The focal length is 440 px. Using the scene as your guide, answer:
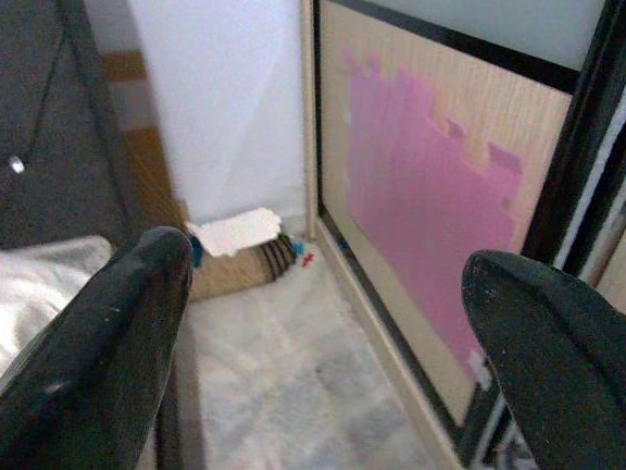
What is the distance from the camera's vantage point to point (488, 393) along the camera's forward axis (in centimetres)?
65.2

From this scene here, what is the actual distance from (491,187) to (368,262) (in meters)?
0.490

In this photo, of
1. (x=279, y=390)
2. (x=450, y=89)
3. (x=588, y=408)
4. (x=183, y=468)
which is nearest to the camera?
(x=588, y=408)

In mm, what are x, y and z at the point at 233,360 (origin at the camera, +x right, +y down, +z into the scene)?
(-184, 289, 1021)

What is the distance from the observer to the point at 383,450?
2.821 ft

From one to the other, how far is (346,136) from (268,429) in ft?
2.112

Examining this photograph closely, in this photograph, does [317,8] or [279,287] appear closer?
[317,8]

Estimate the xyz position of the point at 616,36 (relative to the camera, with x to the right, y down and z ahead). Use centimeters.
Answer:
(25.6, -16.7, 37.5)

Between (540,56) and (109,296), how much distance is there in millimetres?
510

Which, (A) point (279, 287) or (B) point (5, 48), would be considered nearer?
(B) point (5, 48)

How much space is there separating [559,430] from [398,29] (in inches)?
28.82

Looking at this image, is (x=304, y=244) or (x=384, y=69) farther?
(x=304, y=244)

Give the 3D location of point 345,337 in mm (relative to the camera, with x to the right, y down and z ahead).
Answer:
(76, 247, 1072)

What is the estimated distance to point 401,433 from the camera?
2.908 feet

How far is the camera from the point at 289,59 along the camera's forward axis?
1.135 metres

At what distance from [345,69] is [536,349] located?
93.9 cm

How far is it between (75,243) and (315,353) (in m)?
0.564

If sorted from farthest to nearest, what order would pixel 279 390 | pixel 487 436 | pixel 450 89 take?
pixel 279 390, pixel 487 436, pixel 450 89

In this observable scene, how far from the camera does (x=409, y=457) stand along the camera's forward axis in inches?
33.43

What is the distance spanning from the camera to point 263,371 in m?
0.997

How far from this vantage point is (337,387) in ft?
3.163

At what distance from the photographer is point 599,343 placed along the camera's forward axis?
0.065 meters

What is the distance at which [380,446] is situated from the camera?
0.865m
